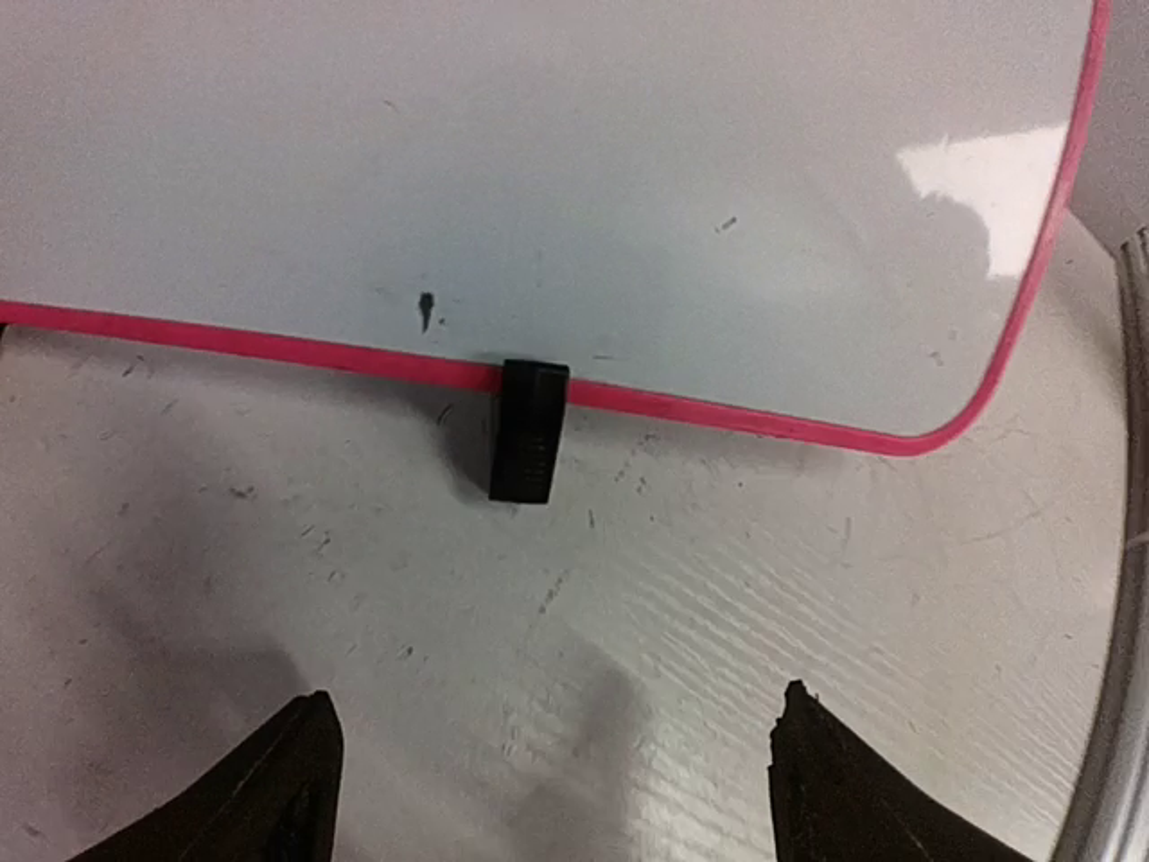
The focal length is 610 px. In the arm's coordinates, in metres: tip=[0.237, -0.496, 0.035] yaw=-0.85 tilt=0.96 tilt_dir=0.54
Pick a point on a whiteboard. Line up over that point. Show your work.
Whiteboard: at (756, 207)
Going straight down, the gripper lands at: (522, 726)
Offset right in the picture ~ 0.032 m
Offset up in the picture ~ 0.093 m
Picture right, in the arm's axes = (cos(yaw), sin(yaw)) = (cos(-0.85), sin(-0.85)) = (0.660, -0.751)
Picture up, in the arm's axes = (-sin(yaw), cos(yaw)) = (0.751, 0.660)
Move = offset right * picture right + offset up * picture up = 0.032 * (0.660, -0.751) + 0.093 * (0.751, 0.660) = (0.091, 0.037) m
Target = tip + move = (0.237, -0.496) + (0.091, 0.037) = (0.328, -0.459) m
Length of the move = sqrt(0.091**2 + 0.037**2) = 0.098 m
Lined up to begin with (within 0.02 m)? 0.098 >= 0.02, so no
